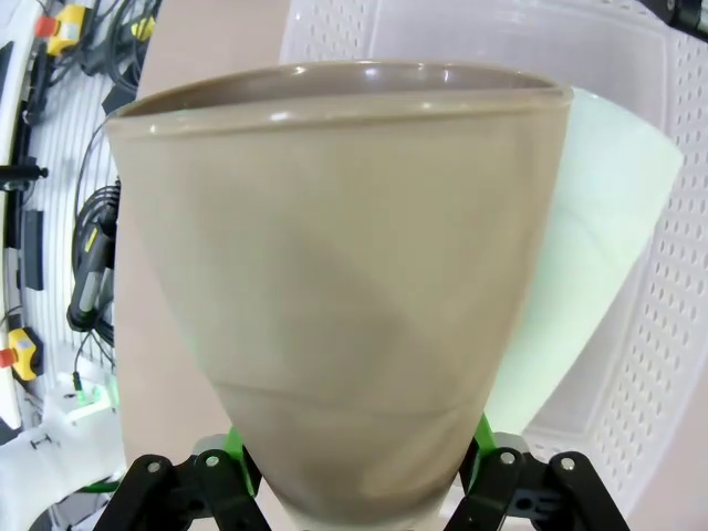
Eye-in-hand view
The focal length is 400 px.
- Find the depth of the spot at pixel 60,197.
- 21.3 in.
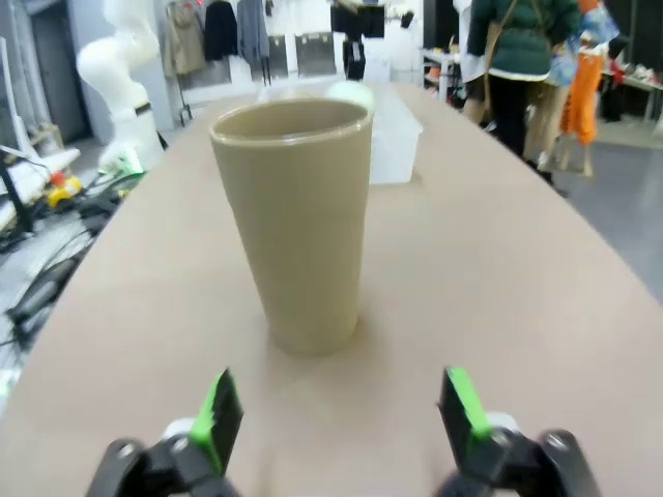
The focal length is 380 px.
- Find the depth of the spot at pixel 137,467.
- 3.0 in.
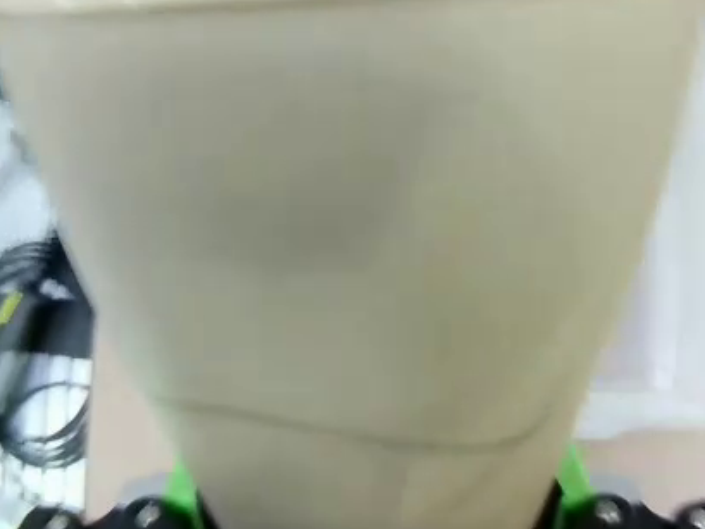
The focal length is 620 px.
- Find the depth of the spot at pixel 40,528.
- 3.4 in.
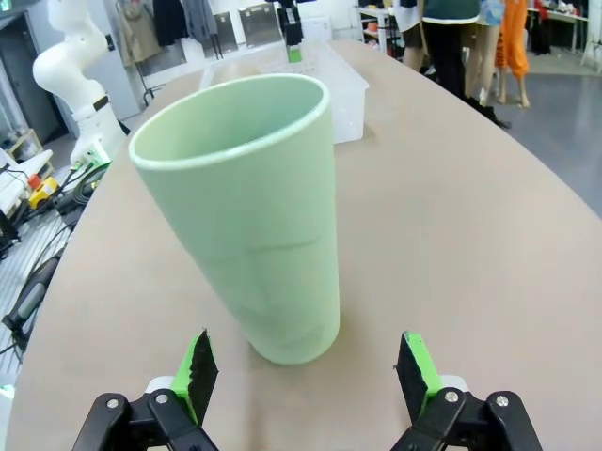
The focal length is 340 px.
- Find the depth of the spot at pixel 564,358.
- 6.8 in.
